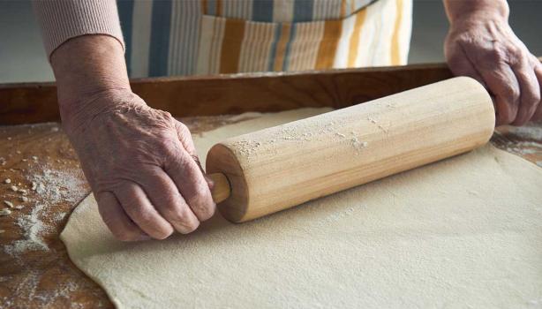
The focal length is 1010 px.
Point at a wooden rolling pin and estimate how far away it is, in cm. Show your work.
Pixel: (347, 148)
Opposite edges: (214, 188), (493, 106)
Apparent size = √((493 − 214)² + (188 − 106)²) = 291 px
True size ≈ 24.0 cm
Depth = focal length × true size ÷ apparent size = 1010 × 24.0 ÷ 291 = 83.3 cm
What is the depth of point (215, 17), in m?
1.014
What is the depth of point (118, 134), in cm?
77.1
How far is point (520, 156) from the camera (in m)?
0.924
